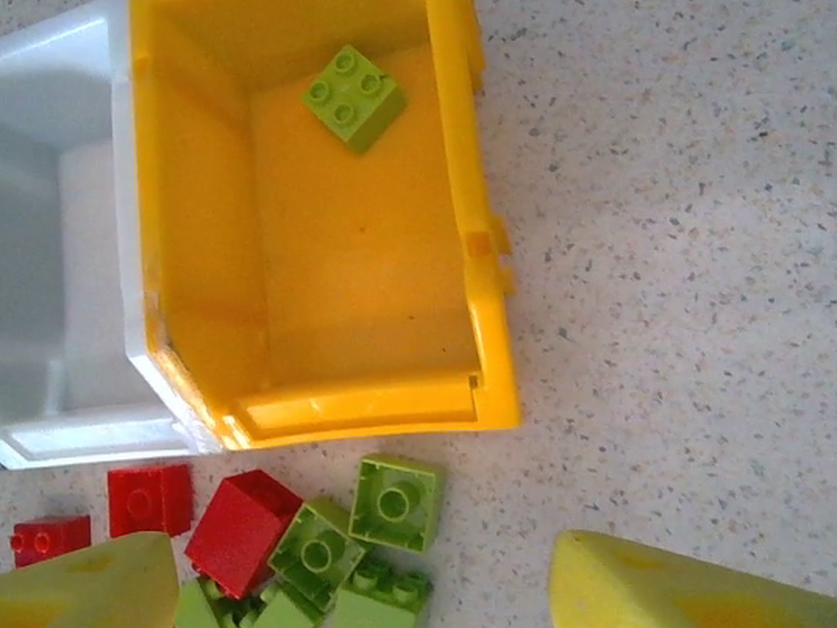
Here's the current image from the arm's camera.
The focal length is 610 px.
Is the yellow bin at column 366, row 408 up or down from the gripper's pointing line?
down
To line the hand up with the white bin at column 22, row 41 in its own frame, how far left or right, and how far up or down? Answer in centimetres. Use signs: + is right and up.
-13.7, 7.1
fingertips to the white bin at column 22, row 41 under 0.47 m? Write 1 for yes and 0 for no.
1
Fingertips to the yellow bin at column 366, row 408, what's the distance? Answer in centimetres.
13.4
